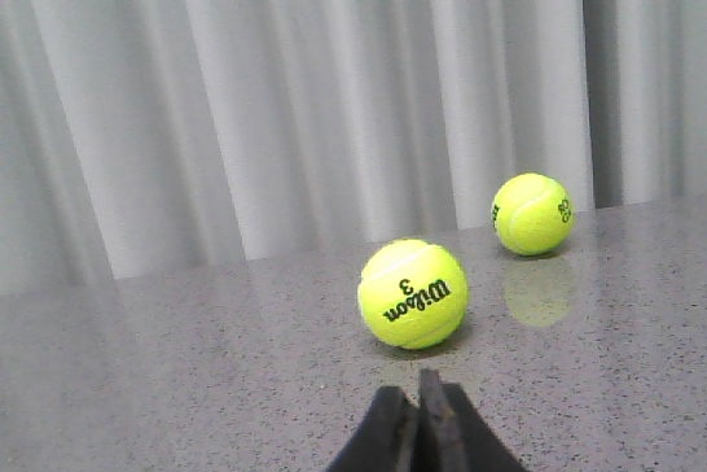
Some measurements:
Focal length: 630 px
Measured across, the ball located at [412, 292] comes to 64 mm.
